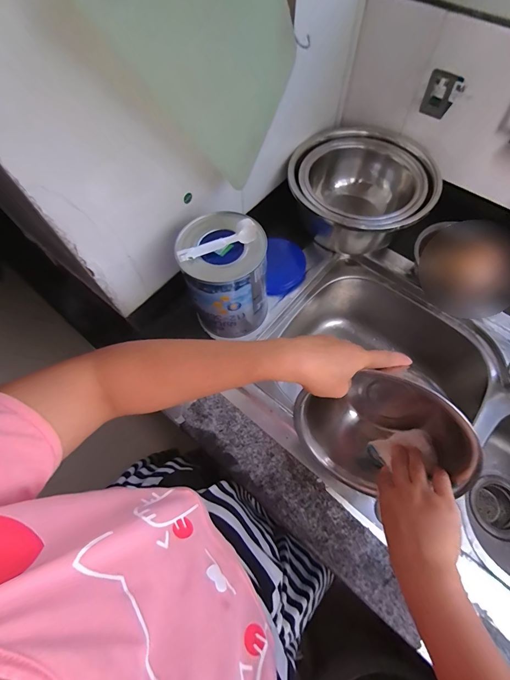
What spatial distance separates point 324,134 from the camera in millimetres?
634

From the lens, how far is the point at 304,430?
0.432m

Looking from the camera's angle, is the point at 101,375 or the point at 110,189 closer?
the point at 101,375

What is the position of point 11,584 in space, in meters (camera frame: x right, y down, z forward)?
(-0.124, 0.125, 0.163)

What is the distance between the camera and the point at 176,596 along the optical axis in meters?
0.233

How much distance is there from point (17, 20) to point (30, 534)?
37.9 cm

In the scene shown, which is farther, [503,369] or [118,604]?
[503,369]

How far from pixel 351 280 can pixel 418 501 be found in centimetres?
44.3

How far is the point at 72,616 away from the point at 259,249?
0.409 meters

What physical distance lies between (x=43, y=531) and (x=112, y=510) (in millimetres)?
58

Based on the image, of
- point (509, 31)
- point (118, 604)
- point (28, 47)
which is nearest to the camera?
point (118, 604)

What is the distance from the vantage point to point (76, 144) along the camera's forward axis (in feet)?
1.493

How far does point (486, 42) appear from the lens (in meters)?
0.483

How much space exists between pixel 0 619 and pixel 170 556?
0.124 metres

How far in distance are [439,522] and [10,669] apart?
340 millimetres

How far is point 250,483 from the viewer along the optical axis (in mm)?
480

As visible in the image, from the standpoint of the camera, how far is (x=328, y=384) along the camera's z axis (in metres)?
0.330

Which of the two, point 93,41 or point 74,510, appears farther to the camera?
point 93,41

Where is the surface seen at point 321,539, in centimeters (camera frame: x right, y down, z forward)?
(9.3, 28.0, 44.9)

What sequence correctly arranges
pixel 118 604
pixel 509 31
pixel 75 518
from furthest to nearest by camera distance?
1. pixel 509 31
2. pixel 75 518
3. pixel 118 604

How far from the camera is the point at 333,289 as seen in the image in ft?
2.237

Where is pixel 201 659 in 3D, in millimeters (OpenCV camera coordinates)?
(-35, 209, 209)

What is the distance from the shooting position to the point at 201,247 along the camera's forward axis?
1.397 feet
